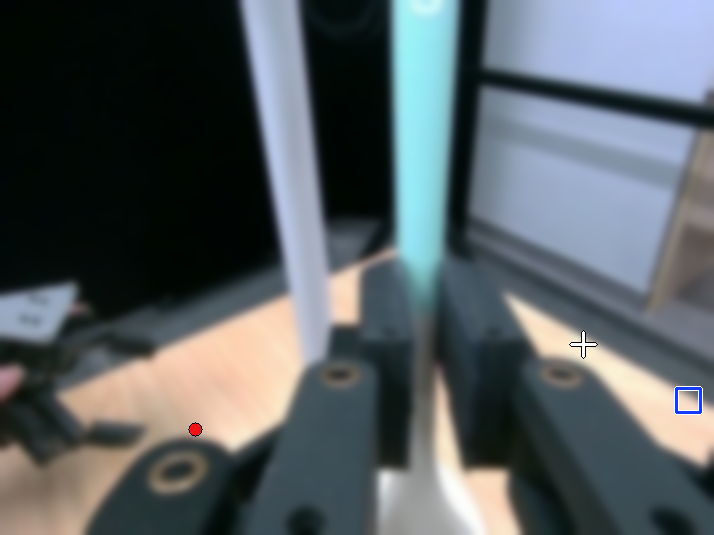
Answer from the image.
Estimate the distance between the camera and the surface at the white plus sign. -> 21.4 inches
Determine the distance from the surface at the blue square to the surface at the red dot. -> 19.3 inches
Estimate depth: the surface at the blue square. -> 18.2 inches
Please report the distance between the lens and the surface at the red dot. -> 19.1 inches
